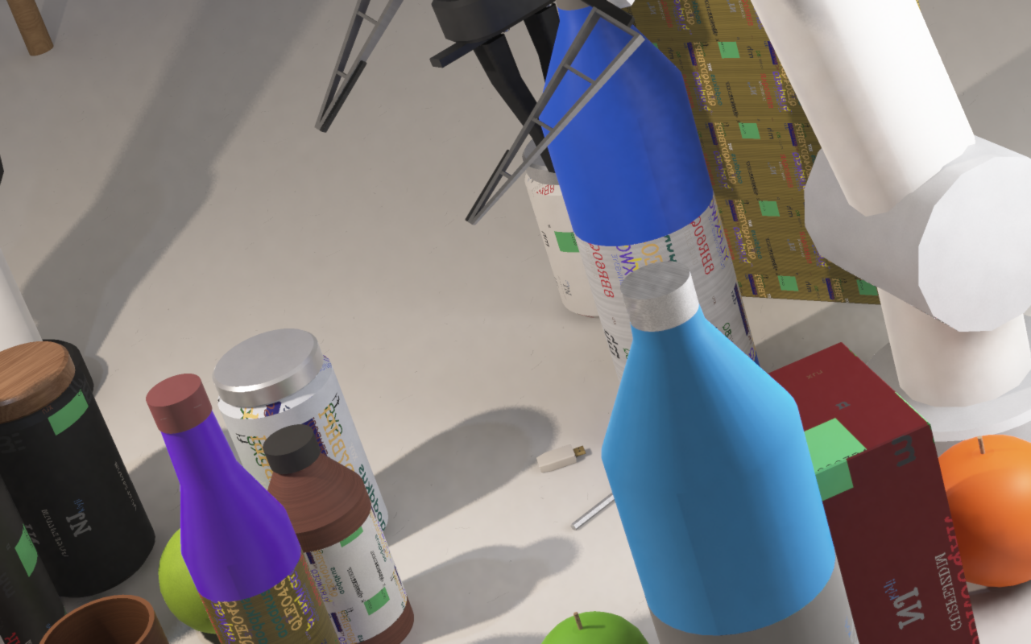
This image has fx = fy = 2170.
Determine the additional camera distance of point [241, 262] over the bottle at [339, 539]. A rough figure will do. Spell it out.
Fifty-five centimetres
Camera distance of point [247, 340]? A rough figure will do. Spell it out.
One hundred thirty-five centimetres
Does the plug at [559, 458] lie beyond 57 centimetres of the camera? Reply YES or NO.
YES
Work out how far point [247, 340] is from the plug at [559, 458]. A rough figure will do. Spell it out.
Twenty-one centimetres
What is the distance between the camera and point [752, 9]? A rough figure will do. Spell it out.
One hundred thirty-six centimetres
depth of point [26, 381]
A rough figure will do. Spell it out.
One hundred thirty-five centimetres
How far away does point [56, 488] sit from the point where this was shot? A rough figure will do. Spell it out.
One hundred thirty-six centimetres
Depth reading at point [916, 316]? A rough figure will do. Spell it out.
One hundred twenty-three centimetres
